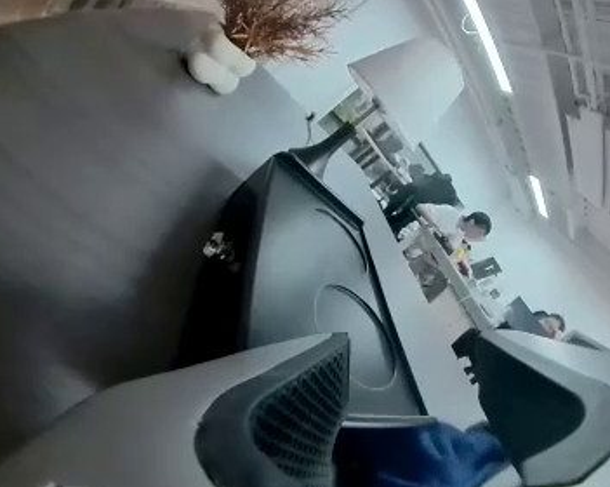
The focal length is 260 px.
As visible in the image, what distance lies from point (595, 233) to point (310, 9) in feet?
16.937

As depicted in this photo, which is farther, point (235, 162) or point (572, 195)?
point (572, 195)

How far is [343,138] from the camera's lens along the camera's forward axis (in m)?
0.500

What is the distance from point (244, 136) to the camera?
0.415 m

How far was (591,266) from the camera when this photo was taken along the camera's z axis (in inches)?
99.80

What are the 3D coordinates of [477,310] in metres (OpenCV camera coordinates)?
(0.901, 0.409, 1.227)

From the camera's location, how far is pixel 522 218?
3.547 m

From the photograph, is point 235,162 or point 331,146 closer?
point 235,162

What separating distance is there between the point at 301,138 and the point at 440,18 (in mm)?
3164

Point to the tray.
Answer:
(289,270)

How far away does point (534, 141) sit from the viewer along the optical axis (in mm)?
2536

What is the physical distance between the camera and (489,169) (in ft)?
11.752

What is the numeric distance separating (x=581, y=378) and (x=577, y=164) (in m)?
3.625

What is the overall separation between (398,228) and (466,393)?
6.629ft

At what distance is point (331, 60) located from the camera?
298.1cm

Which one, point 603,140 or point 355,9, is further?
point 355,9

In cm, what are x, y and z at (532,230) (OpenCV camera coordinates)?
(381.8, -8.5, 336.6)

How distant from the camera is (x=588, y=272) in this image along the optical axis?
256.1 cm
